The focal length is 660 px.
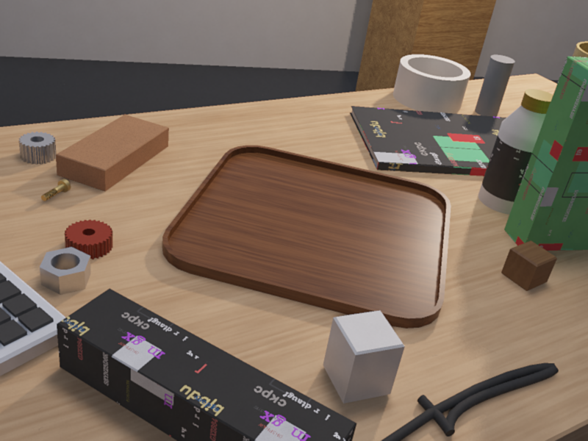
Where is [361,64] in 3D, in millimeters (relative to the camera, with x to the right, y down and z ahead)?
(288, -668, 2831)

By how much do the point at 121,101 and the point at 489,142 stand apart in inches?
76.54

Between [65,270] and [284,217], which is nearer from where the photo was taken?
[65,270]

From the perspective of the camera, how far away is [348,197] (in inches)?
25.83

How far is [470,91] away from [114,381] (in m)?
0.742

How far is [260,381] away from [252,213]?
0.795 feet

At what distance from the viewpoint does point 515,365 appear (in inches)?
19.12

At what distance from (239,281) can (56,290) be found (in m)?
0.136

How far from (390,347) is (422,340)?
0.283 feet

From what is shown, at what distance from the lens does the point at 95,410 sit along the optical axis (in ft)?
1.317

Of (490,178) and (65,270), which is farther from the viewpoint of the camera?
(490,178)

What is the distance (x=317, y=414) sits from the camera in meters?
0.372

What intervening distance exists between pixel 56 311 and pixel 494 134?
0.580m

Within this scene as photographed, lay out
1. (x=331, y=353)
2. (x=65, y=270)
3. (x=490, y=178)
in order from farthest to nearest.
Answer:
(x=490, y=178)
(x=65, y=270)
(x=331, y=353)

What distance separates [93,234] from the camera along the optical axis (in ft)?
1.759

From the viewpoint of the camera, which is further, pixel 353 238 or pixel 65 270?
pixel 353 238

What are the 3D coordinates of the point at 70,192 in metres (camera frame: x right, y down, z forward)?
(-0.203, -0.026, 0.602)

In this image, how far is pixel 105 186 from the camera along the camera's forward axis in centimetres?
60.7

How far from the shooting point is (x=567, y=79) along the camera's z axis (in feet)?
1.821

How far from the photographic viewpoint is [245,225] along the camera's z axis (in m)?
0.589

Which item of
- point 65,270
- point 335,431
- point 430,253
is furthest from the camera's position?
point 430,253

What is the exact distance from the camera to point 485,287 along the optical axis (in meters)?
0.563

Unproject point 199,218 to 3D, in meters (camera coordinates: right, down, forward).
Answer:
(-0.084, -0.002, 0.588)
